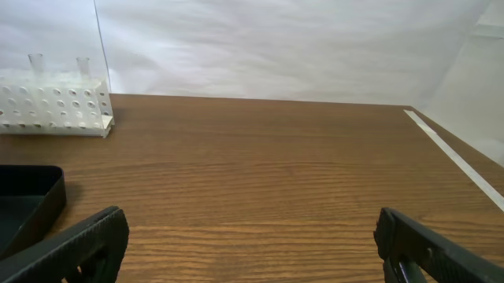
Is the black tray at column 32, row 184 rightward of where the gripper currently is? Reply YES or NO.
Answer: NO
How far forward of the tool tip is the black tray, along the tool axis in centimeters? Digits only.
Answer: 16.4
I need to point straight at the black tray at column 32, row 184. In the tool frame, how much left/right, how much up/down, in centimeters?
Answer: left 26.0, down 11.1
